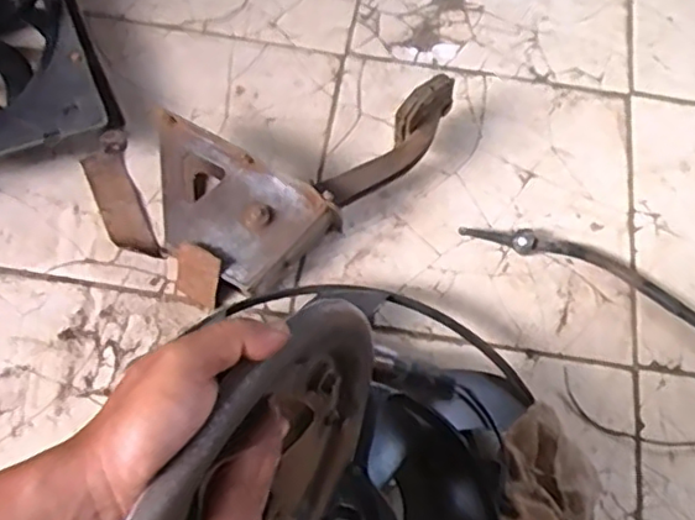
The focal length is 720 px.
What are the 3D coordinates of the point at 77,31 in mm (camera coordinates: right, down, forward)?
(-329, -280, 891)

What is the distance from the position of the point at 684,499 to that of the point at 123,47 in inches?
34.70

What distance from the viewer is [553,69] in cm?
99.6

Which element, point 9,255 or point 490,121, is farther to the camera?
point 490,121

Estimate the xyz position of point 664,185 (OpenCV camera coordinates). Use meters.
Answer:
(0.410, -0.096, 0.918)

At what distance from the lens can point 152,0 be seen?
3.355 ft

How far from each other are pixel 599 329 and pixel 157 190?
54.8 centimetres

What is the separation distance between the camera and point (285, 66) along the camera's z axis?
982 mm

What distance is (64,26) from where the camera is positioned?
88.7 cm

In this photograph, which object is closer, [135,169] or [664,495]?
[664,495]

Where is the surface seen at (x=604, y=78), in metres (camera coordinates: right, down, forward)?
(0.358, -0.253, 0.993)

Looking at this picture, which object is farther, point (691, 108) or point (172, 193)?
point (691, 108)

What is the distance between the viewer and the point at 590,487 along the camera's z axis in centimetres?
69.5

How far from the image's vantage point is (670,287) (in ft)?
2.808

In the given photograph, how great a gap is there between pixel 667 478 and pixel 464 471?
235mm

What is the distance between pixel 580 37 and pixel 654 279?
1.242ft

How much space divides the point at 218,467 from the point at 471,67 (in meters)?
0.778

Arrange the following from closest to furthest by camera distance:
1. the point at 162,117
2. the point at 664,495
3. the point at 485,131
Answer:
the point at 664,495, the point at 162,117, the point at 485,131

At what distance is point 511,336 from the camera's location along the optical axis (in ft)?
2.731

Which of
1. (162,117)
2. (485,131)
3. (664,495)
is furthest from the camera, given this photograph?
(485,131)

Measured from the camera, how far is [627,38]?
3.335 feet

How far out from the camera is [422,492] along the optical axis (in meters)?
0.689

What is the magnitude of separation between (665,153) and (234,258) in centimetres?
57.8
